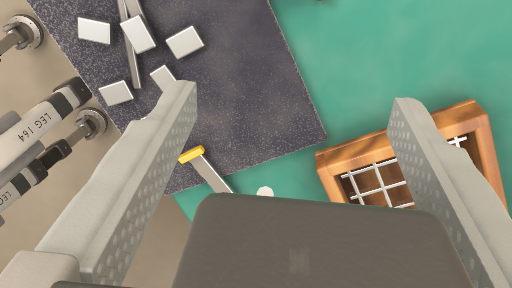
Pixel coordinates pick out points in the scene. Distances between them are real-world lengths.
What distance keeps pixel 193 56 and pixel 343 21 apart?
0.14 m

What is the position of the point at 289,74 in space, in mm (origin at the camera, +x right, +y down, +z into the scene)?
(31, -65, 372)

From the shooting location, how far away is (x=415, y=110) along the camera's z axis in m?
0.15

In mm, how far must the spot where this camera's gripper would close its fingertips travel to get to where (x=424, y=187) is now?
65

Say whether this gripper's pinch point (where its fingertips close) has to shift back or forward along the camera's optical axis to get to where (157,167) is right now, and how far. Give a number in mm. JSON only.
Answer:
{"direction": "back", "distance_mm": 48}

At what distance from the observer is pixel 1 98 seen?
4.132ft

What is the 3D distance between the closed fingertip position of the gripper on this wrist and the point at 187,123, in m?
0.04

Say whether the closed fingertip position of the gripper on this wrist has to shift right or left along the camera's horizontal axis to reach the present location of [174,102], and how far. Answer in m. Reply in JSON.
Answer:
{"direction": "left", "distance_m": 0.045}

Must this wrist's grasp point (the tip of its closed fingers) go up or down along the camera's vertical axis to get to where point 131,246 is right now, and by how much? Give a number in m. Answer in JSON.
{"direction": "down", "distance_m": 0.042}

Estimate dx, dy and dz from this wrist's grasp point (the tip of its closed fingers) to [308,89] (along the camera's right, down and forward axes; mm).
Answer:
(36, -38, 220)

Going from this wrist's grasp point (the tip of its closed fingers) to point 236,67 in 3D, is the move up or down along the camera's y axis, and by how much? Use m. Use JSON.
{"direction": "up", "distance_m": 0.056}

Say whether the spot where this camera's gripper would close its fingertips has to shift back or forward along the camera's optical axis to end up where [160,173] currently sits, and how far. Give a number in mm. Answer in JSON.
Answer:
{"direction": "back", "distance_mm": 47}

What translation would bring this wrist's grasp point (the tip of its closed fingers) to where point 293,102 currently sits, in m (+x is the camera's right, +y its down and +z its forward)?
(0.021, -0.025, 0.220)

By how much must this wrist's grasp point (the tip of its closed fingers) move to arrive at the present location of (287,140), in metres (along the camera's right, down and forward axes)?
(0.017, 0.012, 0.242)

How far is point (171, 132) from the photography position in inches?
5.18

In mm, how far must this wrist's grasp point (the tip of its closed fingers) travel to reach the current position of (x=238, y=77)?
219

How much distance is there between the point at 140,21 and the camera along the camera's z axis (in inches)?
13.48

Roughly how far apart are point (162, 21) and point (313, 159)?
0.21 meters

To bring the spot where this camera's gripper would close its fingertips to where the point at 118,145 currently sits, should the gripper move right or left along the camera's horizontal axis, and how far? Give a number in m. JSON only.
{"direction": "left", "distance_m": 0.056}

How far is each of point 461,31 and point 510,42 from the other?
45 mm
